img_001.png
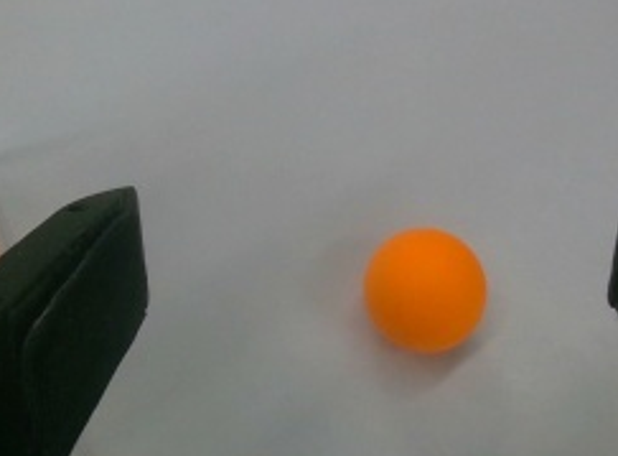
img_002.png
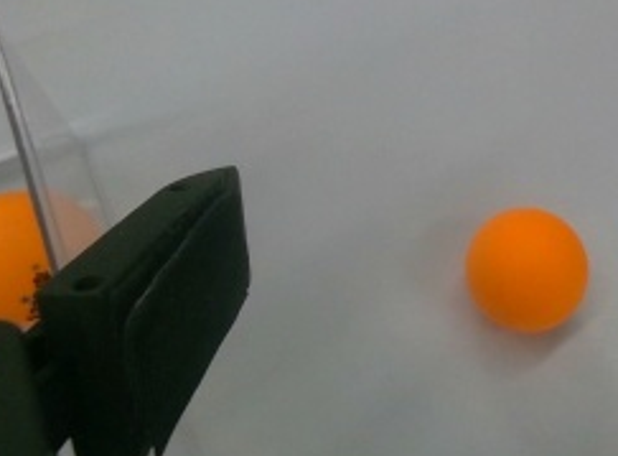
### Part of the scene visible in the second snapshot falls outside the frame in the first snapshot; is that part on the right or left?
left

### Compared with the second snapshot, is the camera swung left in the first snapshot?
no

